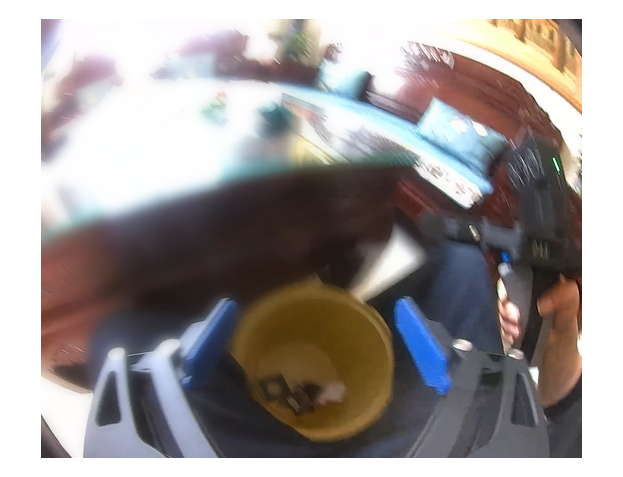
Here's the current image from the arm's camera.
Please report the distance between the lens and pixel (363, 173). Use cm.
33.6
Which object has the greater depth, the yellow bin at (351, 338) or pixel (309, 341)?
pixel (309, 341)
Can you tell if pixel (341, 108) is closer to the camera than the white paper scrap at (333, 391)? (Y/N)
N.
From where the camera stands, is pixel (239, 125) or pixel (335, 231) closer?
pixel (239, 125)
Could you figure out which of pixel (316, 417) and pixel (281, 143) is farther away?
pixel (316, 417)
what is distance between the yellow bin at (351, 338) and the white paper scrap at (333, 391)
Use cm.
18.6
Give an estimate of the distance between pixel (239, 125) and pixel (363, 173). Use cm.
22.3
